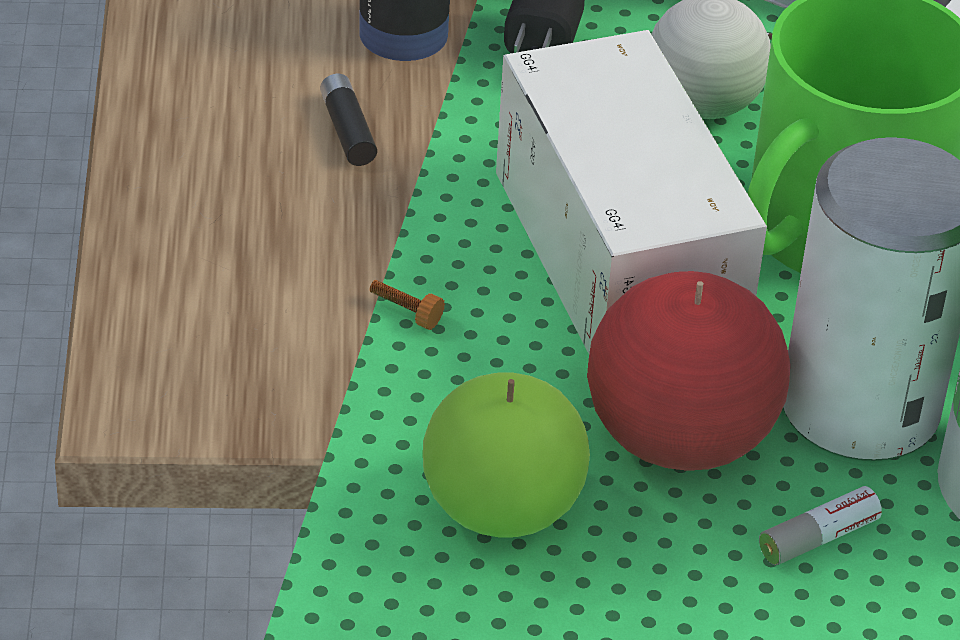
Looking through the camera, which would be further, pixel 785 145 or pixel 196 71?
pixel 196 71

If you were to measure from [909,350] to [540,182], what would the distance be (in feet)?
0.619

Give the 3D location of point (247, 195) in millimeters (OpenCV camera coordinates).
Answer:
(-103, -55, 1251)

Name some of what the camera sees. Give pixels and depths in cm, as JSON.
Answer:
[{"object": "plug", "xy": [541, 23], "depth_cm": 130.9}, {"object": "box", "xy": [618, 174], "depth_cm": 116.7}]

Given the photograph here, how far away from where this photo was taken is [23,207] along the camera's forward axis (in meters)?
2.605

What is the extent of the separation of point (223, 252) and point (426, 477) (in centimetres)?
18.0

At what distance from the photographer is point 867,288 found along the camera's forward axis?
108.2cm

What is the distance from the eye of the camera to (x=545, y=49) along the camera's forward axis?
1.225 metres

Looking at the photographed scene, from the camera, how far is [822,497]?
1.133 m

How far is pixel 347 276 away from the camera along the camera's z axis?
121.6 centimetres

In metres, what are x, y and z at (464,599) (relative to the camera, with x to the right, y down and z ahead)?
(-0.006, 0.107, 1.086)

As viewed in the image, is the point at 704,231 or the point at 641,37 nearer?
the point at 704,231

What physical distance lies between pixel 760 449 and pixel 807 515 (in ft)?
0.172

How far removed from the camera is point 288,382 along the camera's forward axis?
1.168 metres

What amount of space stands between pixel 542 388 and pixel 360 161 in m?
0.216

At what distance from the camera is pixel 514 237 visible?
1238 millimetres

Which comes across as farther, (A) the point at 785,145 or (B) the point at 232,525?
(B) the point at 232,525

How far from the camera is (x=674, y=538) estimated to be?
3.654ft
